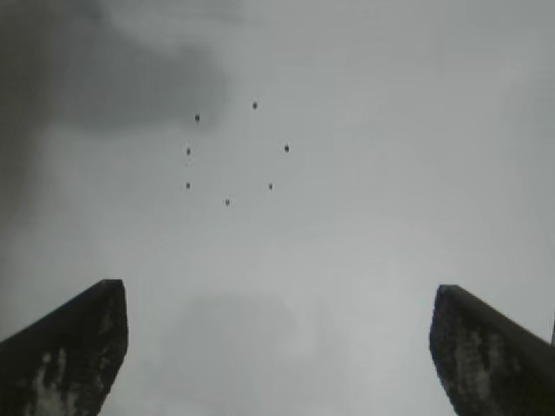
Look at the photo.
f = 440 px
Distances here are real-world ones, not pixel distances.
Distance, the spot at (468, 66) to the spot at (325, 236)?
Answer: 166 mm
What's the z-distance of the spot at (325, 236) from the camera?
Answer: 340 mm
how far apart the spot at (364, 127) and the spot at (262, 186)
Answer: 89 mm
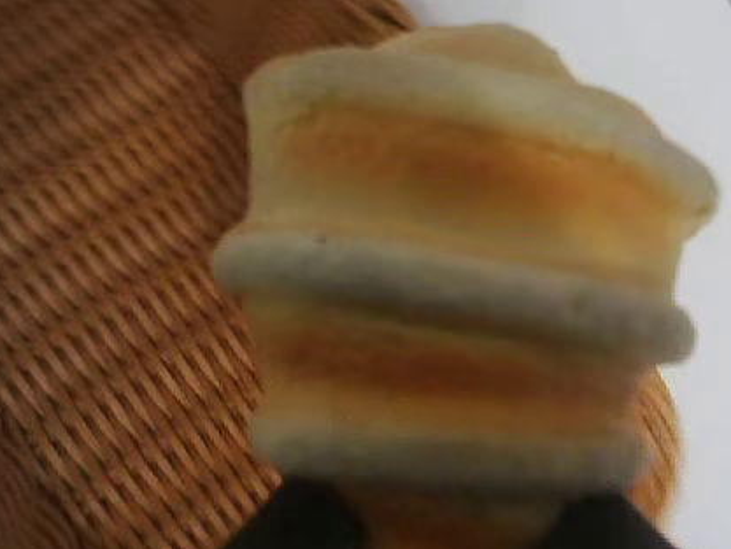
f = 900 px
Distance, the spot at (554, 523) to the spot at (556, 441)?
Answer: 8 mm
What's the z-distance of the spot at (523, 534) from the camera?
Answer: 88 mm
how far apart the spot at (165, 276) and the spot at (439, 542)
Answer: 184 mm
